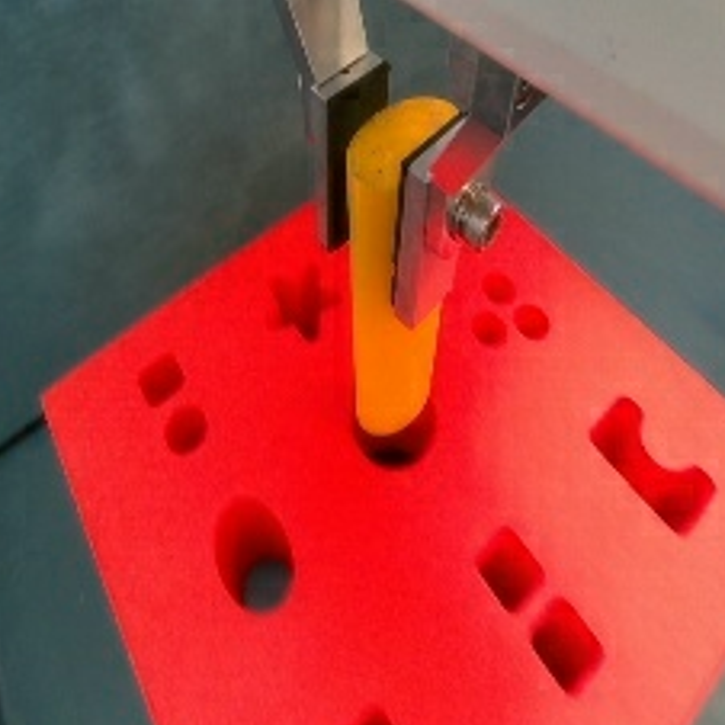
What's the distance between the board at (142, 492) and the spot at pixel (585, 514)?
(1) 3.8 inches (2) 12.1 inches (3) 21.8 inches (4) 6.8 inches
(4) 6.8 inches

Depth of the board at (142, 492) from the viewer?
(1) 7.8 inches (2) 13.7 inches (3) 4.5 inches (4) 24.0 inches
(1) 7.8 inches

Work out how far the spot at pixel (110, 197) is from the camera's viewpoint.
(1) 5.4 inches (2) 10.8 inches
(2) 10.8 inches

what depth is the spot at pixel (428, 40) at
(1) 7.7 inches (2) 25.9 inches (3) 14.1 inches (4) 4.2 inches
(3) 14.1 inches

Tell me how far it is between the spot at pixel (428, 40) and the spot at pixel (460, 668).
(1) 12.4 inches (2) 1.6 inches (3) 6.3 inches (4) 3.2 inches
(1) 12.4 inches

depth of the spot at pixel (585, 514)
(1) 12.9 inches (2) 7.5 inches
(2) 7.5 inches

